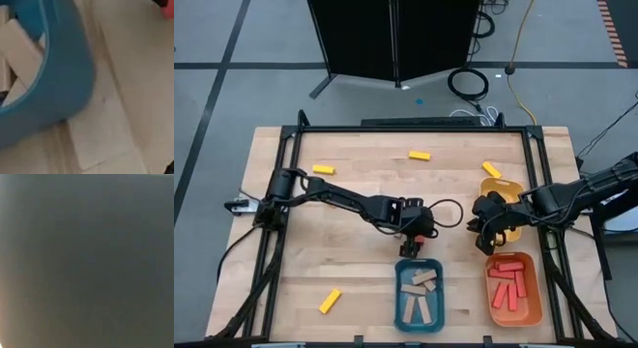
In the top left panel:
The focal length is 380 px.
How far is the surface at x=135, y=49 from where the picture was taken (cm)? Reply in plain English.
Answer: Looking through the camera, the surface at x=135, y=49 is about 28.2 cm away.
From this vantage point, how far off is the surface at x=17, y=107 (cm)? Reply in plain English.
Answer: The z-distance from the camera to the surface at x=17, y=107 is 23.0 cm.
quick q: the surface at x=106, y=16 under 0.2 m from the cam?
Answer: no
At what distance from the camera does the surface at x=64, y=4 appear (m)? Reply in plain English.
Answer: From the lens, the surface at x=64, y=4 is about 0.256 m away.
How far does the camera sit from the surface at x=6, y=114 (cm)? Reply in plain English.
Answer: From the lens, the surface at x=6, y=114 is about 23.5 cm away.
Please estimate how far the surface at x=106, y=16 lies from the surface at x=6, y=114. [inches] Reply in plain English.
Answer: The segment joining the surface at x=106, y=16 and the surface at x=6, y=114 has a length of 4.5 in.
